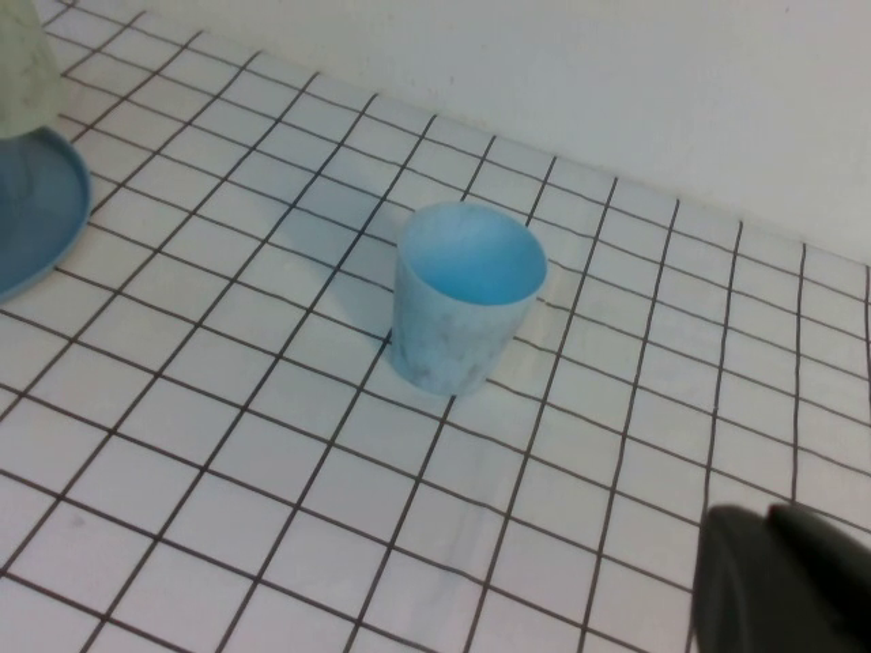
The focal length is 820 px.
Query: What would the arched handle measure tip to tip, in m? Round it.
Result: Not in this picture.
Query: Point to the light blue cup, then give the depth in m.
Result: 462,305, 0.39 metres
